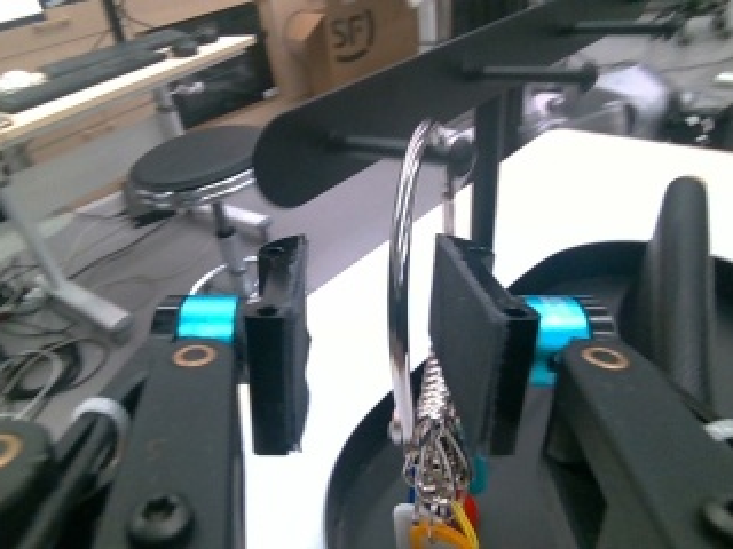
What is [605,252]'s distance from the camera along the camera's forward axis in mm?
345

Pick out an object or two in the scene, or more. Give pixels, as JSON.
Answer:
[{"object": "peg", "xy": [450, 142]}]

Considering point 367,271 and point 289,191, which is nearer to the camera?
point 289,191

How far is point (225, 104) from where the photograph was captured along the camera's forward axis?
249.2 cm

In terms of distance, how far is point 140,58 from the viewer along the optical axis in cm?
126.2

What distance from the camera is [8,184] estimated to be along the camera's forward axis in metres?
1.279

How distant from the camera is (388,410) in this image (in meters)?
0.258

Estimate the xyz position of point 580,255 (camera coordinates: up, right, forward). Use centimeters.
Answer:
(1.3, 14.2, 34.4)

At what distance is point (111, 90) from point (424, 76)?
119.2 centimetres

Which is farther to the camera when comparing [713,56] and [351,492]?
[713,56]

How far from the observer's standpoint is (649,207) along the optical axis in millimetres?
428

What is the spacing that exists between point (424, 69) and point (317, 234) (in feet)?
5.438

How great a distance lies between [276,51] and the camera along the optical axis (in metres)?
2.468

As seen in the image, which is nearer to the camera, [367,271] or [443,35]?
[367,271]

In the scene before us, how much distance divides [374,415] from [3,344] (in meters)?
1.573

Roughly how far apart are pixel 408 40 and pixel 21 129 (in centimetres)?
190.0

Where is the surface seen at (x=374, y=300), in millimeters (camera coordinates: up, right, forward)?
(-20, 5, 389)

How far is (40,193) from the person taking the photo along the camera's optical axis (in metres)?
1.398
